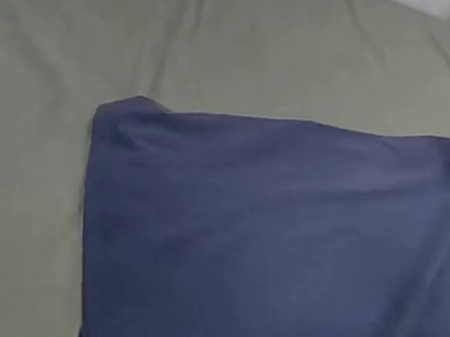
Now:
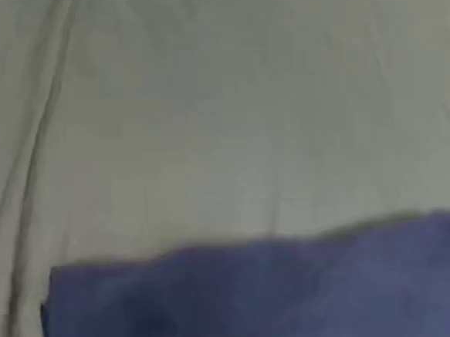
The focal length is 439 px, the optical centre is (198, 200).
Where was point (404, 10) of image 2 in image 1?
[442, 169]
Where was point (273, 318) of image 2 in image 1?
out of view
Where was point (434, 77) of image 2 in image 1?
out of view
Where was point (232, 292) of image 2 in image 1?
out of view
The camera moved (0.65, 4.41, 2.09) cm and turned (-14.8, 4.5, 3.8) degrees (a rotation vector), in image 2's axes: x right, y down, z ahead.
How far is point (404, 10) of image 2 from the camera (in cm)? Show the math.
In image 1: (442, 169)
Lens distortion: too large to triangulate
Depth: about 43.7 cm
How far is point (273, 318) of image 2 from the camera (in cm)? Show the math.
In image 1: out of view, so can't triangulate
Depth: about 22.4 cm
